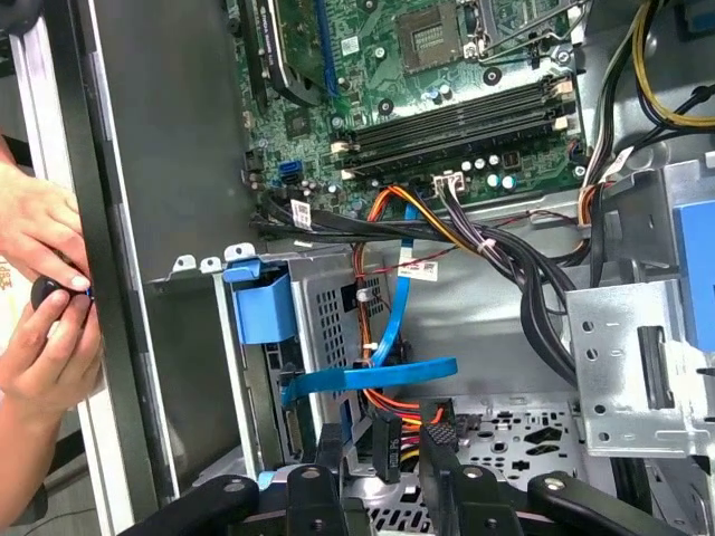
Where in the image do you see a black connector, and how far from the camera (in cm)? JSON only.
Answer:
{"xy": [385, 441], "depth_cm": 16.3}

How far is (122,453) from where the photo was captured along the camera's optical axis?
0.743 feet

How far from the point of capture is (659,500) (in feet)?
0.602

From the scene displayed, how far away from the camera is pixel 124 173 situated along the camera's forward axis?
222 millimetres

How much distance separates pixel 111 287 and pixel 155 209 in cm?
5.1

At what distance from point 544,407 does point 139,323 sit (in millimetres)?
266

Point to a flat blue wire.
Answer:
(369,374)

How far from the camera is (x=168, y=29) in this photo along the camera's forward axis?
0.284 metres

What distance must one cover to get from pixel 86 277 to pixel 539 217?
1.321ft

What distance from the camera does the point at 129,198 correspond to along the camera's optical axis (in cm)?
22.2

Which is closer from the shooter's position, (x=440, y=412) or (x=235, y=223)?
(x=440, y=412)

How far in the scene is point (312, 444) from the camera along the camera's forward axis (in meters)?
0.216

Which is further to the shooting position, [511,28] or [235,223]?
[235,223]

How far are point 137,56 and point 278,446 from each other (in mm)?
227

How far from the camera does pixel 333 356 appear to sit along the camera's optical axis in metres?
0.239

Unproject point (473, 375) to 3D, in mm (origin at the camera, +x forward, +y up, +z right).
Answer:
(331, -77, 88)

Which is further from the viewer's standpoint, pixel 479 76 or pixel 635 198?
pixel 479 76

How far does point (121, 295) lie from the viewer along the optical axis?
8.61 inches

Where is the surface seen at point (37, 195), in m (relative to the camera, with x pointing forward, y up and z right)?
(0.438, 0.077, -0.317)
